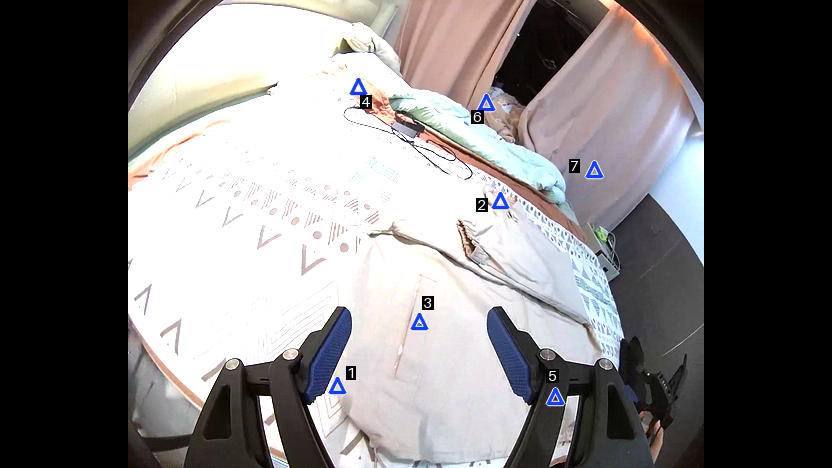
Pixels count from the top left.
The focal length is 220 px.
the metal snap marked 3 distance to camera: 27.8cm
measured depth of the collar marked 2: 69.0cm
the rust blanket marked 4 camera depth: 65.4cm
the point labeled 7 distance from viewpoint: 123.0cm
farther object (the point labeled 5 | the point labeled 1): the point labeled 1
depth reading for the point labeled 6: 120.9cm
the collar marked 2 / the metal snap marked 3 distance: 56.0cm
